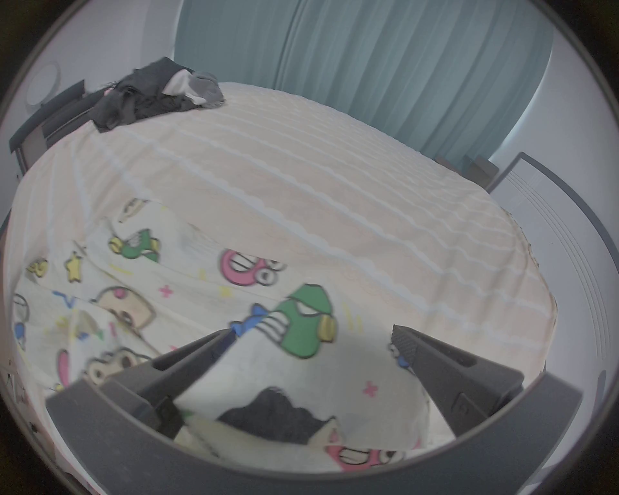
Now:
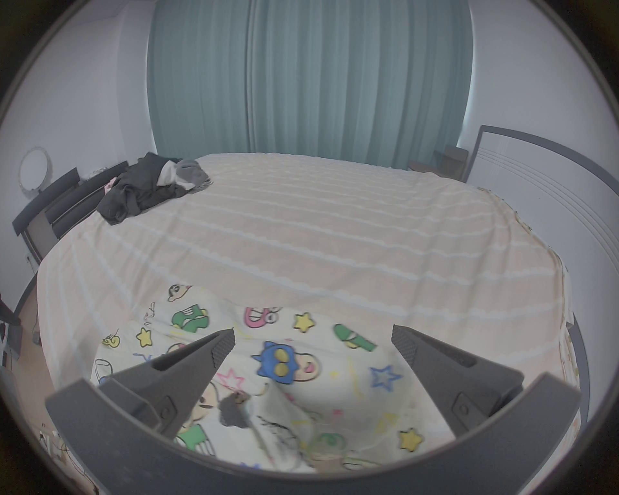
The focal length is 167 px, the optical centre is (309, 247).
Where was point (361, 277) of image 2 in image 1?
[388, 251]
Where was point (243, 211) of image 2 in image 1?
[256, 137]
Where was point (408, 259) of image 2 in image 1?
[435, 248]
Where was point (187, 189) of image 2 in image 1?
[195, 104]
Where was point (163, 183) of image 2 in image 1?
[170, 92]
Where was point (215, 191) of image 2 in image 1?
[227, 112]
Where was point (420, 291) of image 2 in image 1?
[443, 287]
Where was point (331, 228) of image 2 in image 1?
[359, 185]
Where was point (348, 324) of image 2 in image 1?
[368, 306]
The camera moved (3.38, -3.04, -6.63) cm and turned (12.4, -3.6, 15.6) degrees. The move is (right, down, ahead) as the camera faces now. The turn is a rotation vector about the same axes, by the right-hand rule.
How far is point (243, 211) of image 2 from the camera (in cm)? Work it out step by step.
Same point in image 1: (256, 137)
Lens distortion: too large to triangulate
Depth by eye ≈ 41.6 cm
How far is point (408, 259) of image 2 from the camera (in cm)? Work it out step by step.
Same point in image 1: (435, 248)
Lens distortion: too large to triangulate
Depth by eye ≈ 29.2 cm
